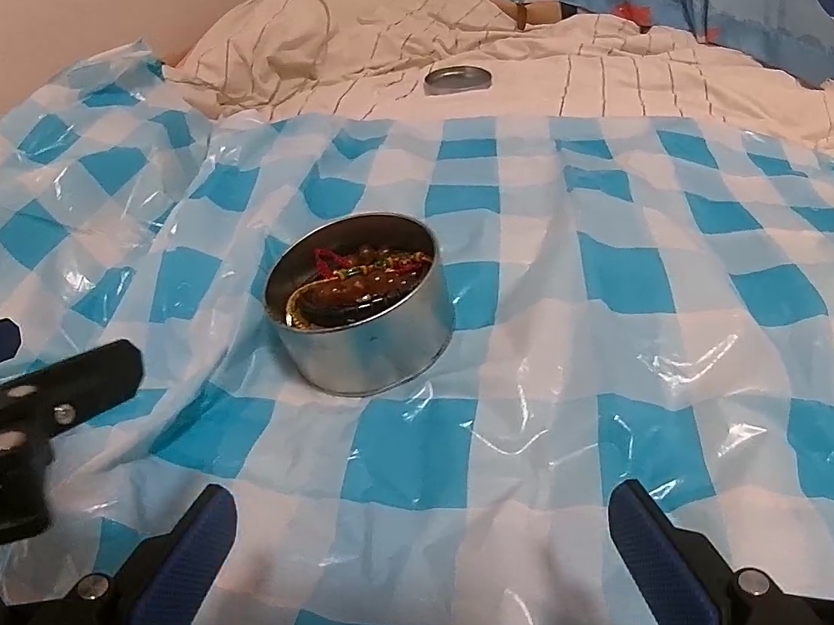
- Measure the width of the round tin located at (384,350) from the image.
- 8.2cm
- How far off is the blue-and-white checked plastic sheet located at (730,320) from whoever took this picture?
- 20.0cm
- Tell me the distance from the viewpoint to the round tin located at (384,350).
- 20.9cm
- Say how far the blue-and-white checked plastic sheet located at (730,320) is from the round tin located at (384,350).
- 17.7cm
